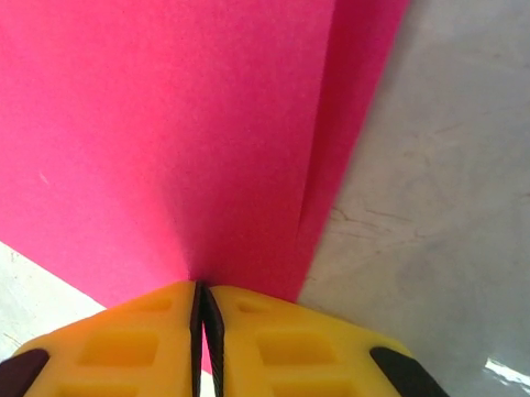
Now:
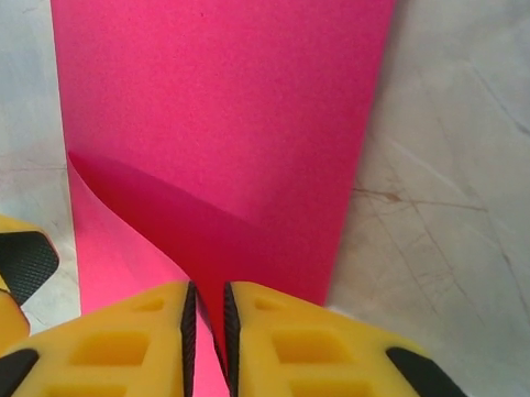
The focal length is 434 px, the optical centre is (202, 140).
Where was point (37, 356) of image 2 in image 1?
on the gripper
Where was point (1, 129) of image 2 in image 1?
out of view
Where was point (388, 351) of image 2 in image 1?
on the gripper
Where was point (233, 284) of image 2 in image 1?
on the gripper
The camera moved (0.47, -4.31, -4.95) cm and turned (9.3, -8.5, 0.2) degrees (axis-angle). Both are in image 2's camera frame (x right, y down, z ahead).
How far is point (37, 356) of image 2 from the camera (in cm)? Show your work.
Same point in image 1: it moves with the camera, so can't triangulate
Depth ≈ 6.1 cm
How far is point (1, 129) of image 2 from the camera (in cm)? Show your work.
Same point in image 1: out of view, so can't triangulate
Depth ≈ 17.2 cm
